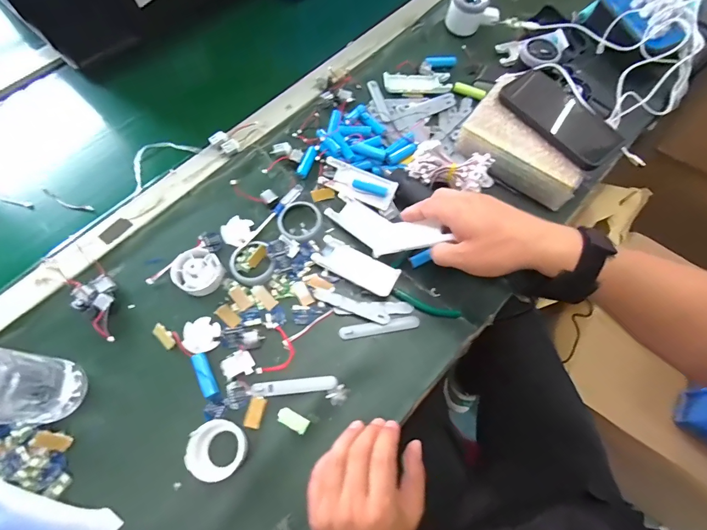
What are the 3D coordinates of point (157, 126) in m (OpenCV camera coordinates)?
(-0.304, -0.215, 0.561)

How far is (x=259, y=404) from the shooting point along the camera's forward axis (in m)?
0.398

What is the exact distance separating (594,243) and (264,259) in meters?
0.355

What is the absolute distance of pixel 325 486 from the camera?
340 mm

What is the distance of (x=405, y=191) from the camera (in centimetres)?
48.7

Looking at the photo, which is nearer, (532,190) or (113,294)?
(113,294)

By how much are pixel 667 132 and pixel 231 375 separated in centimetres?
157.6

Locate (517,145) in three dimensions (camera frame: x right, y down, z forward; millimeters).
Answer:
(219, -160, 481)

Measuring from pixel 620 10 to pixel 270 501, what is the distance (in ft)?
2.779

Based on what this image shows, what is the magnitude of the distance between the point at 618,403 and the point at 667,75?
22.77 inches

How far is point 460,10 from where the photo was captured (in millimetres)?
592

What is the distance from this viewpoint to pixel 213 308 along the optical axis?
44.1 cm

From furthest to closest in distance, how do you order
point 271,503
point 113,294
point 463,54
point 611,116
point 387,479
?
point 463,54
point 611,116
point 113,294
point 271,503
point 387,479

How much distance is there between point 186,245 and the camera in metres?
0.479

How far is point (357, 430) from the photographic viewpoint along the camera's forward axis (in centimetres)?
37.1

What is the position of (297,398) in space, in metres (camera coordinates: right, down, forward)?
(-0.062, 0.148, 0.403)

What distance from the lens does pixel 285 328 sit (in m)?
0.433

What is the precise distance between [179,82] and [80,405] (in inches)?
19.31

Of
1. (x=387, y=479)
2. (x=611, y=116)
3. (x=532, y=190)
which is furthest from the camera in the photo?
(x=611, y=116)

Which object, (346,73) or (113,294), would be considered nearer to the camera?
(113,294)

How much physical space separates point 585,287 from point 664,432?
61.3 centimetres

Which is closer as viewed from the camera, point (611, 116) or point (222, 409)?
point (222, 409)

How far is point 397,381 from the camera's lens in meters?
0.471
